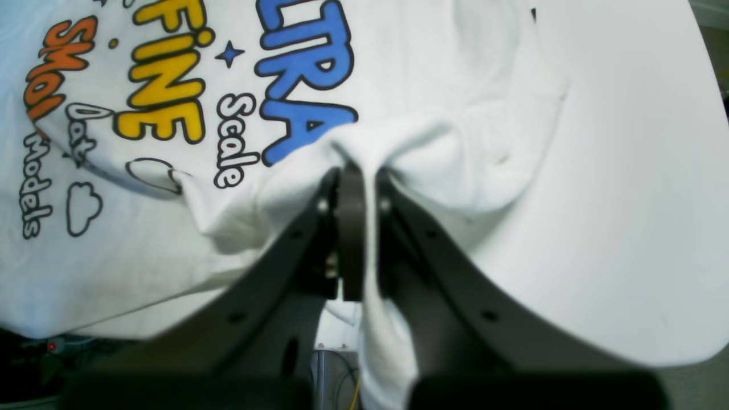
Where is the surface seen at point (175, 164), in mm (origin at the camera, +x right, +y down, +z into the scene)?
(-154, -33, 253)

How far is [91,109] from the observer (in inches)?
11.11

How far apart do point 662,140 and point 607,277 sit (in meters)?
0.096

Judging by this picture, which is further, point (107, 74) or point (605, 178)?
point (107, 74)

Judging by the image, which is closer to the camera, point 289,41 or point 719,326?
point 719,326

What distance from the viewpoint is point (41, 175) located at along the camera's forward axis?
0.291 meters

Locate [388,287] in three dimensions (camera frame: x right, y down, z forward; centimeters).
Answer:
(0.7, 2.6, 9.9)

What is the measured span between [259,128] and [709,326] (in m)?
0.316

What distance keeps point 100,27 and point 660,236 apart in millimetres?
506

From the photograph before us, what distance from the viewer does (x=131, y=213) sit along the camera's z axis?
0.855ft

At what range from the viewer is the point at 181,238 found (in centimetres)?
24.1

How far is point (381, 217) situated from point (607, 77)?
0.218m

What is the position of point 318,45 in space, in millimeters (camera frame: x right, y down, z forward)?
(-39, -129, 252)

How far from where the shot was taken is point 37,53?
32.5cm

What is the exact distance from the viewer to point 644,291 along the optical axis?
0.182 m

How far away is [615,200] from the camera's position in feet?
0.640

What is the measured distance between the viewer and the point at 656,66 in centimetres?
20.8

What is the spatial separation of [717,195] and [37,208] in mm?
528

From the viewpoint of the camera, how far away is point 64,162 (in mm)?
286

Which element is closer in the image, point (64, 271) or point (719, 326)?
point (719, 326)

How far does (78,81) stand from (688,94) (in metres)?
0.501
